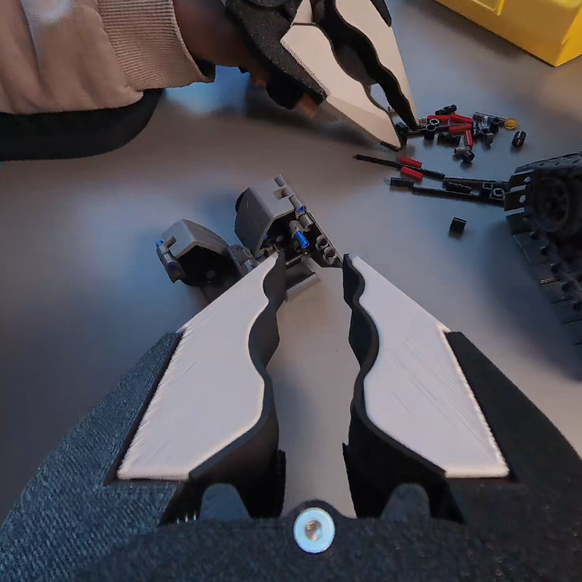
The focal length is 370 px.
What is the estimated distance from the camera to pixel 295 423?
182 millimetres

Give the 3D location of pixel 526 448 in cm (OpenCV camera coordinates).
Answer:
(4.3, 2.9, 6.3)

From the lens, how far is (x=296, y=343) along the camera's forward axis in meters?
0.203

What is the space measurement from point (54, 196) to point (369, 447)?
31.6 cm

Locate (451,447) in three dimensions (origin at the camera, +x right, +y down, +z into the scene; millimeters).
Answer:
(30, 29, 64)

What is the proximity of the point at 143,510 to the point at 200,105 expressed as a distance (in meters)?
0.337

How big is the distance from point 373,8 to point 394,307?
22.6 centimetres

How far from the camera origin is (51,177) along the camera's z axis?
12.18 inches

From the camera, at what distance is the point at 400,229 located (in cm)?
22.9

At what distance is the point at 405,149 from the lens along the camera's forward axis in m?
0.264

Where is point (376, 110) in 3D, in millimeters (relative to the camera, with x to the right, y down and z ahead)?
(59, -119, 239)

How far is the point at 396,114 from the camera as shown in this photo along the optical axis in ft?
0.925

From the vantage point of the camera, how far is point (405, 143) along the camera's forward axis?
0.264 metres

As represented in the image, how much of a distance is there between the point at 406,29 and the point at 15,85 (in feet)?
1.089

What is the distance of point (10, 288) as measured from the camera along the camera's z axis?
0.257 meters

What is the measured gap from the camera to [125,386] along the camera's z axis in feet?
0.268
